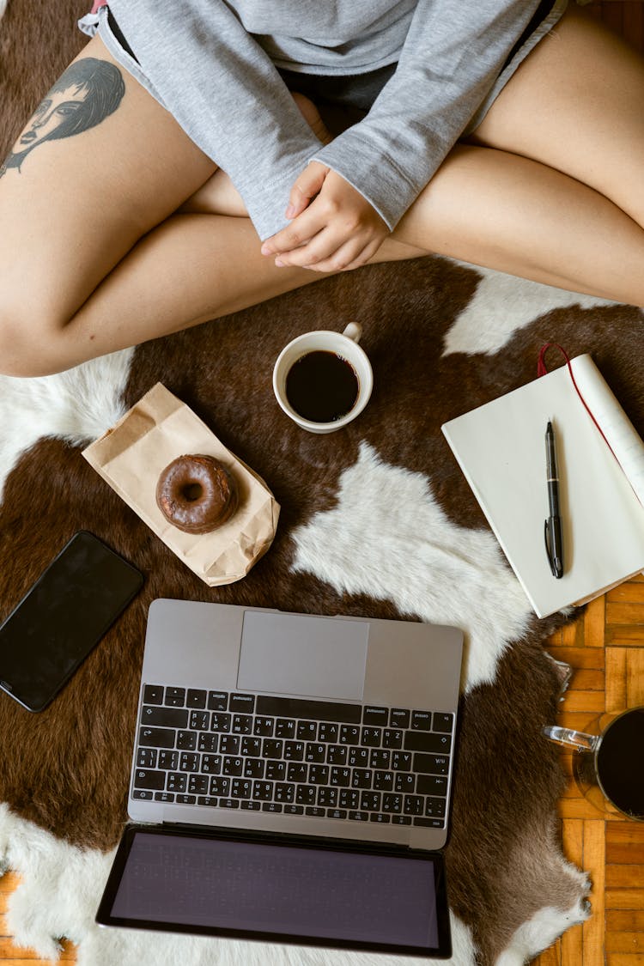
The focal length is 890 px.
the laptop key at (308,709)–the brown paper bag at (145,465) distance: 11.0 inches.
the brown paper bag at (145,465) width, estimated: 4.1 inches.
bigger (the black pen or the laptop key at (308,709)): The black pen.
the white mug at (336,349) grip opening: 3.5 inches.
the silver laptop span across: 12.0 inches.
